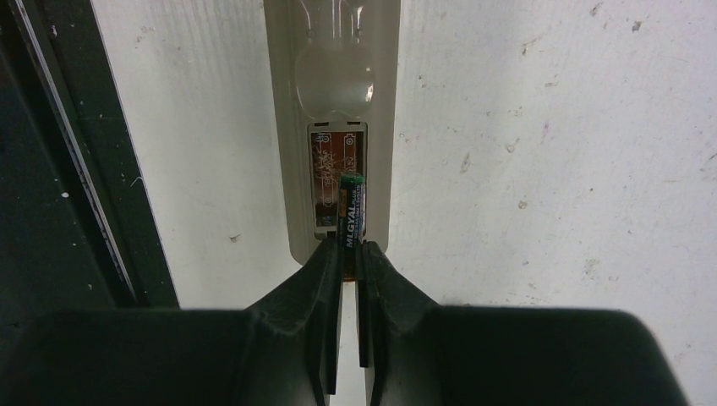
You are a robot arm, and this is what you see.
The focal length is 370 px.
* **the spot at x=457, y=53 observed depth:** 6 in
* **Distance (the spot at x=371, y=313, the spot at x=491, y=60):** 5 in
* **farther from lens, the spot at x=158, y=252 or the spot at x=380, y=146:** the spot at x=158, y=252
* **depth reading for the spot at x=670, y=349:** 11 in
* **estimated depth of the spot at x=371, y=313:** 3 in
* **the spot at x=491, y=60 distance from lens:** 6 in
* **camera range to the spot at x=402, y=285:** 4 in
